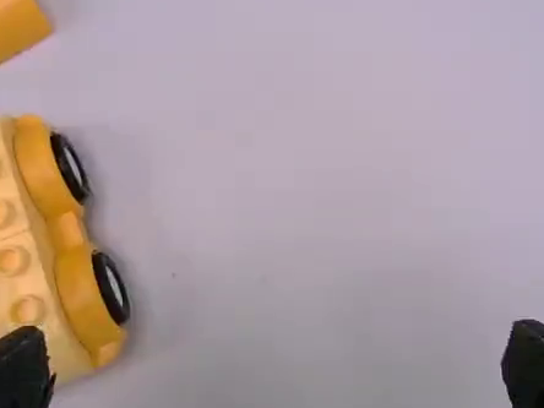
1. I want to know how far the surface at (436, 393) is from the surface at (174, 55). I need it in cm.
17.8 centimeters
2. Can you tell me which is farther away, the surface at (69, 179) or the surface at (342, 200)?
the surface at (342, 200)
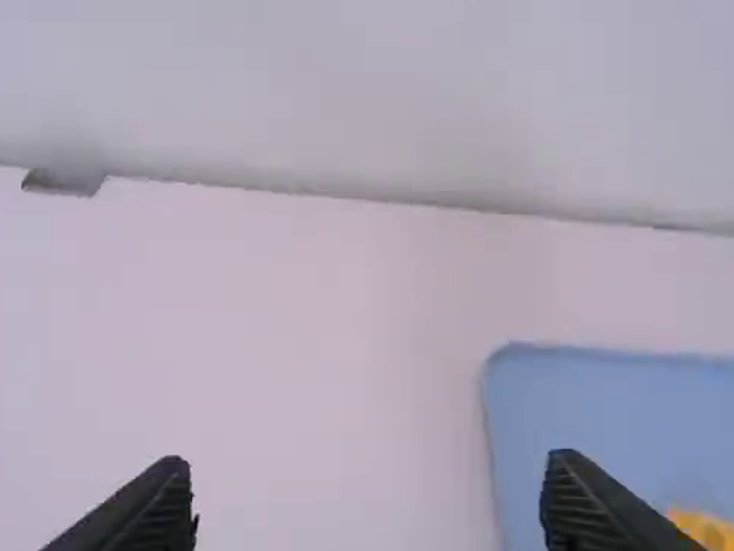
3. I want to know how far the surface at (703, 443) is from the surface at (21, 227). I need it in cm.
53.4 centimeters
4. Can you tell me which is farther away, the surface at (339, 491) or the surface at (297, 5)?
the surface at (297, 5)
